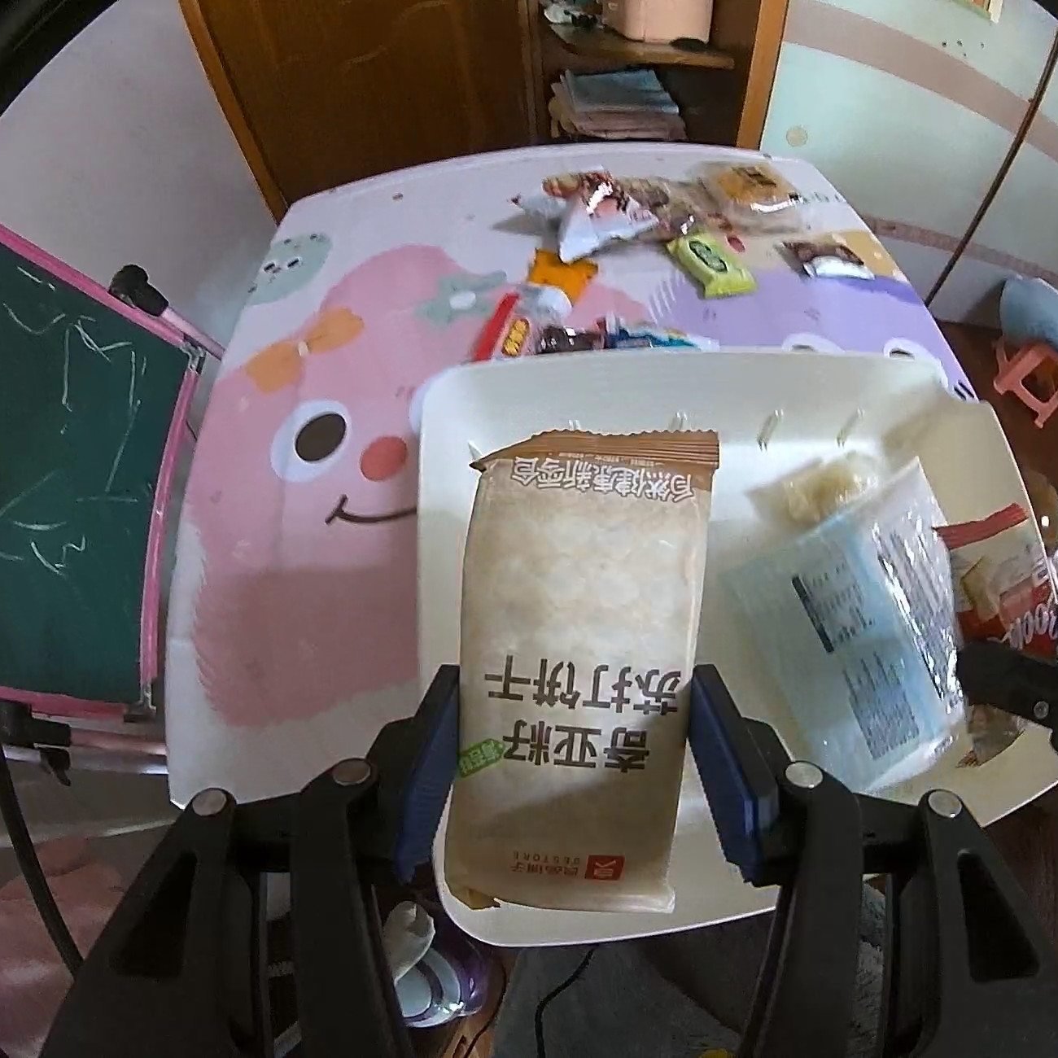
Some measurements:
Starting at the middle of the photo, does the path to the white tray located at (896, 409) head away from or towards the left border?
away from
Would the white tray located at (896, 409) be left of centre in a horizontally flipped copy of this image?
yes
